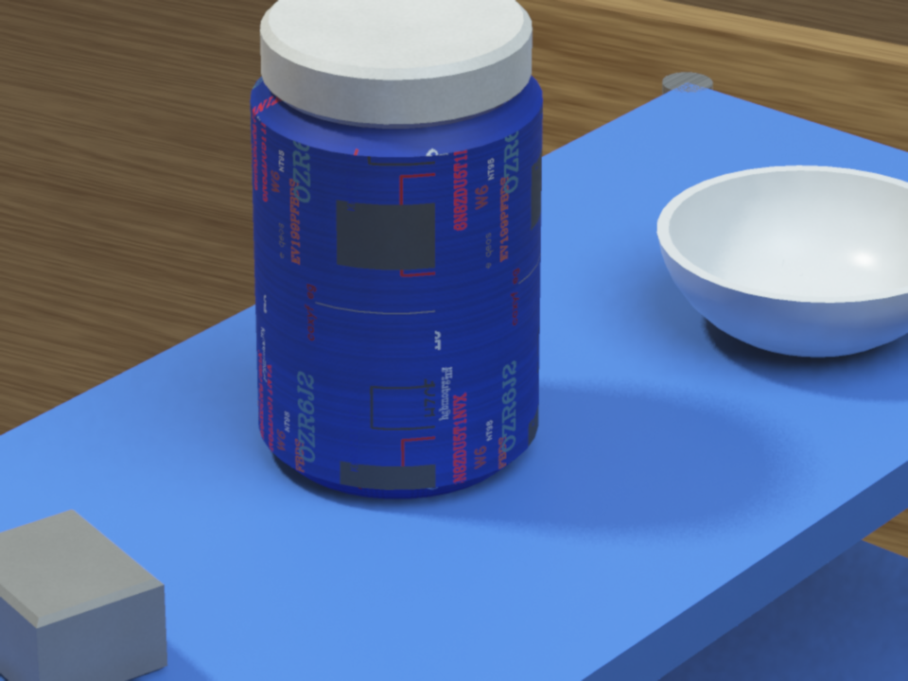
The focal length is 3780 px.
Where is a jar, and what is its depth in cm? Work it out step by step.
Location: (397, 241)
Edge pixels: (254, 249), (540, 249)
Span in pixels = 540 - 254 = 286 px
True span ≈ 6.8 cm
Distance = focal length × true span / span in pixels = 3780 × 6.8 / 286 = 89.9 cm
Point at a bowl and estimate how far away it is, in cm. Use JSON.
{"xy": [794, 255], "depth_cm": 101.2}
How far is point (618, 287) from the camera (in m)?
1.01
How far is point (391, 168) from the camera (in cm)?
86.3
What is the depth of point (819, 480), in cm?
91.9
